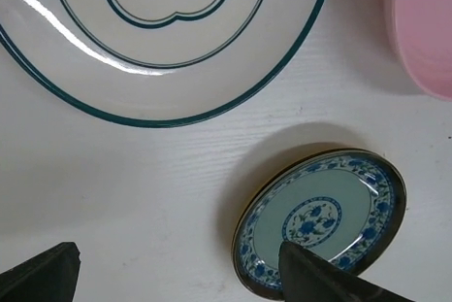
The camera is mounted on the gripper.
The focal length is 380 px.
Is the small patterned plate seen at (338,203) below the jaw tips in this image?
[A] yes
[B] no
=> [B] no
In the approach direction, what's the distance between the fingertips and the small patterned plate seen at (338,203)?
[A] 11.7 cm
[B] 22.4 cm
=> [A] 11.7 cm
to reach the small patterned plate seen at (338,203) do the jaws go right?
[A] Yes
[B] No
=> [A] Yes
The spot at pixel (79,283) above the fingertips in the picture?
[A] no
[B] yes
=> [A] no
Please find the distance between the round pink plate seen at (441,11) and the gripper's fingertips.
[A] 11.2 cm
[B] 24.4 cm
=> [B] 24.4 cm
